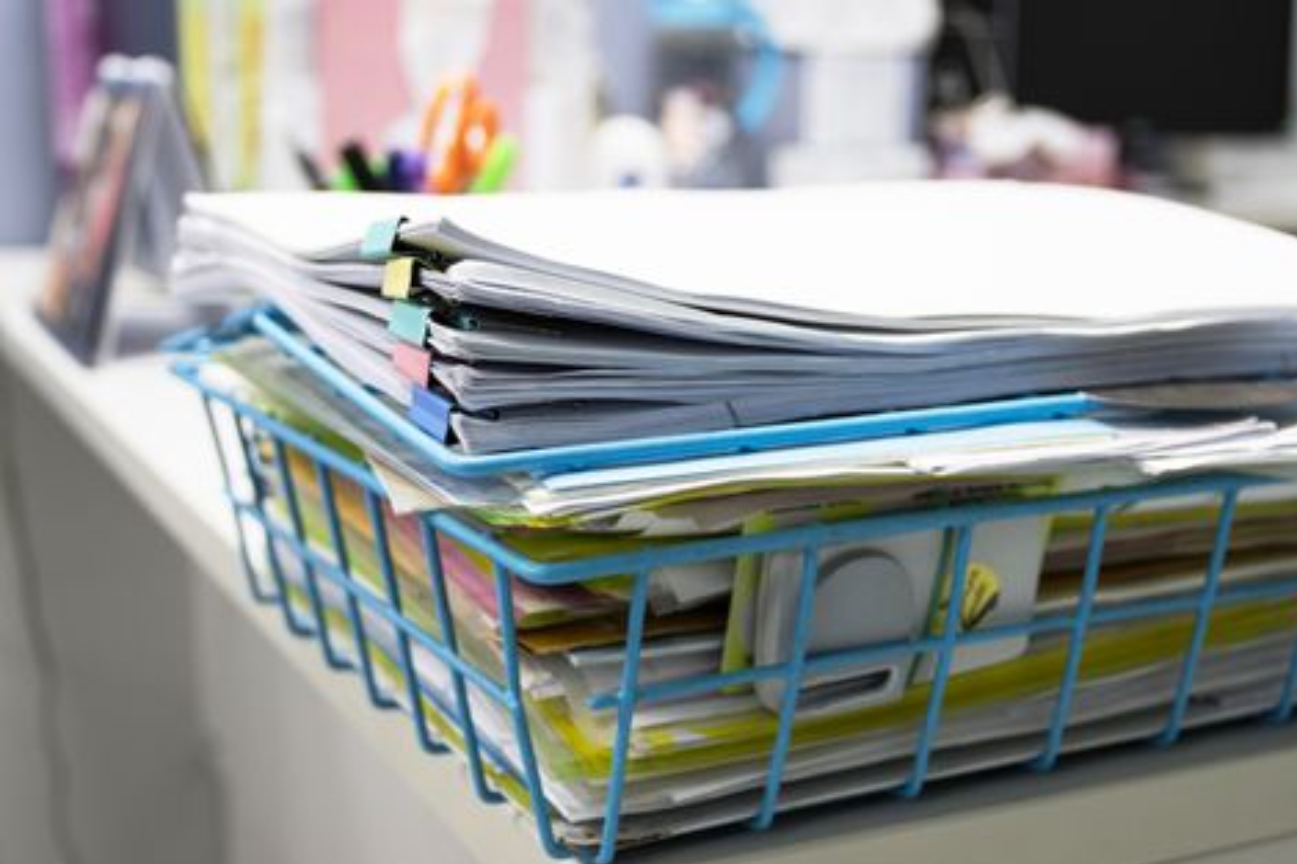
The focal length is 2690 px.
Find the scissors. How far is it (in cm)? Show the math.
Pixel: (456, 133)
Opposite edges: (448, 191), (467, 78)
Span in the image = √((467 − 448)² + (191 − 78)²) = 115 px
Actual span ≈ 8.5 cm
Distance from the camera = focal length × actual span / span in the image = 2690 × 8.5 / 115 = 198.8 cm
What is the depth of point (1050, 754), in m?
1.442
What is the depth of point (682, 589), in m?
1.350
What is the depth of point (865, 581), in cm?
137.2
